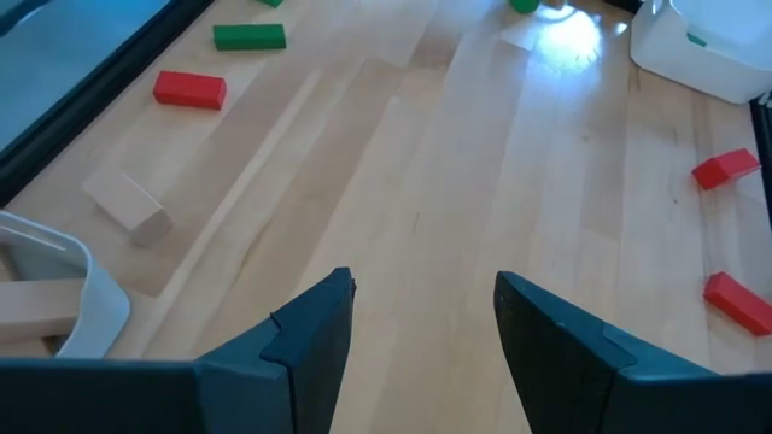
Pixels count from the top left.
Which is safer from a crop that removes the top part of the photo, the green block @ (247, 36) or the plain tan wooden block @ (127, 203)?
A) the plain tan wooden block
B) the green block
A
Would moving the green block @ (247, 36) a bit to the right, as the camera sees it, bring it sideways closer to the plain tan wooden block @ (127, 203)?
A) no
B) yes
A
To set a cup down as far from the plain tan wooden block @ (127, 203) as possible, which side of the image should it go on, right or left?
A) left
B) right
B
If fog creeps into the image from the top edge, which of the green block @ (247, 36) or the plain tan wooden block @ (127, 203) is swallowed first?
A) the green block
B) the plain tan wooden block
A
